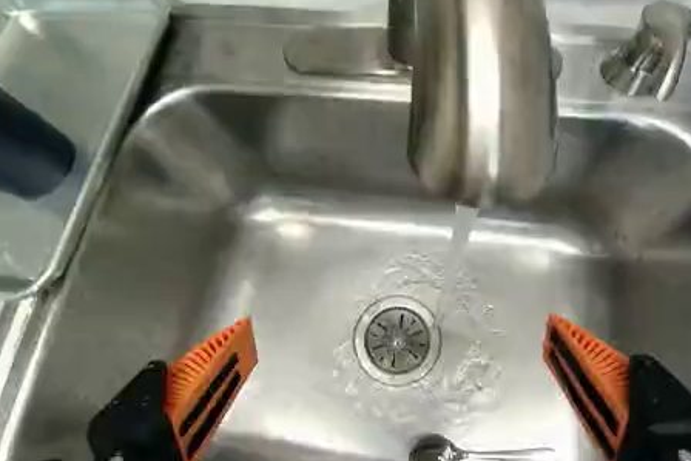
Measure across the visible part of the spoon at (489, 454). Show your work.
True size ≈ 16.0 cm
Edges: (409, 454), (552, 454)
Size in the image = 552 - 409 = 143 px
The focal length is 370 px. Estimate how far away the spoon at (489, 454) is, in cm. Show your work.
Distance from the camera = focal length · true size / size in the image = 370 · 16.0 / 143 = 41.4 cm
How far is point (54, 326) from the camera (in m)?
0.302
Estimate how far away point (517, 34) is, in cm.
10.9
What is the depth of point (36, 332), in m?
0.295
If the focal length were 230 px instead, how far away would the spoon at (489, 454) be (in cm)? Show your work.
Distance from the camera = focal length · true size / size in the image = 230 · 16.0 / 143 = 25.7 cm
